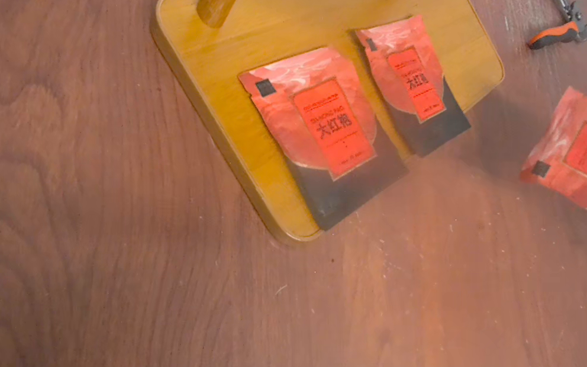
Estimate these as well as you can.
[INFO] far object the point at (580, 108) vs the point at (352, 321): point at (580, 108)
[INFO] camera depth of the point at (424, 134) (inches): 10.9
[INFO] Euclidean distance the point at (580, 108) to the point at (352, 321) (inches): 7.8
[INFO] foreground pick, the point at (361, 38) vs the point at (252, 237): point at (252, 237)
[INFO] the point at (58, 97) z-depth (inches): 6.9
[INFO] the point at (233, 324) z distance from camera (inches): 7.2
[INFO] distance the point at (361, 38) to the point at (233, 324) (inches): 7.5
